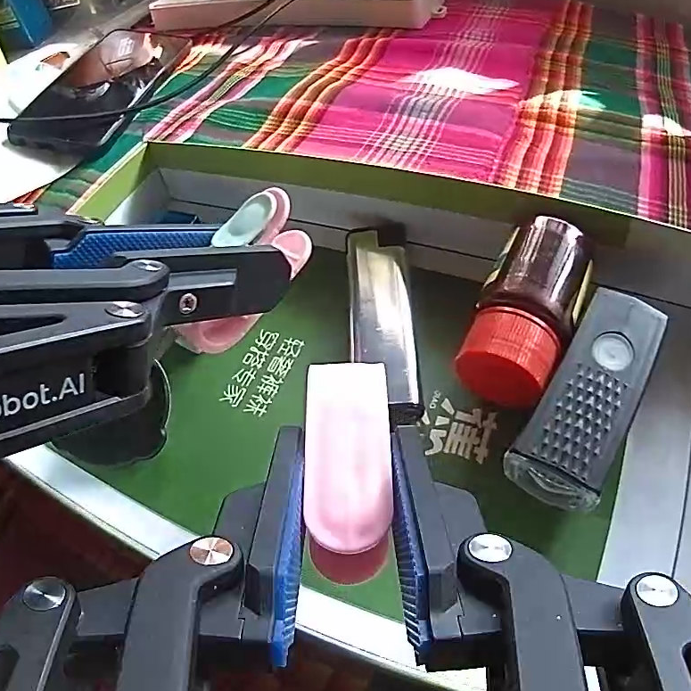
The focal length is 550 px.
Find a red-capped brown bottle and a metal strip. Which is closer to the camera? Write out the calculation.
Red-capped brown bottle: at (533, 307), depth ≈ 14.9 cm
Metal strip: at (386, 316), depth ≈ 17.6 cm
Comparison: 14.9 < 17.6
Closer: red-capped brown bottle
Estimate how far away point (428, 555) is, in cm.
7.6
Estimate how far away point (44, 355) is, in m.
0.074
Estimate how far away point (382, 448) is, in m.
0.109
